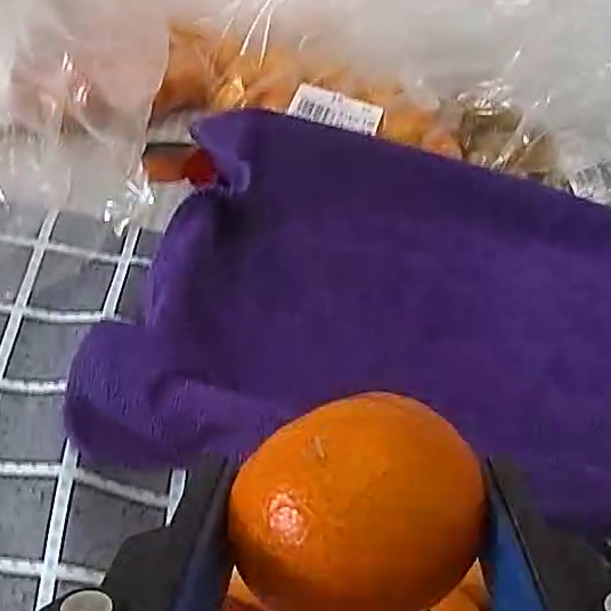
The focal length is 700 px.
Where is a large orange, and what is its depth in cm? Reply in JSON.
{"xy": [357, 510], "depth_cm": 9.6}
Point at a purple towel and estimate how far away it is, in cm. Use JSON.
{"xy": [592, 345], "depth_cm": 36.5}
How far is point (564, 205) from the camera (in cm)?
41.4
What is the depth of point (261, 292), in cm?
33.0
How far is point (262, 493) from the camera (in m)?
0.100
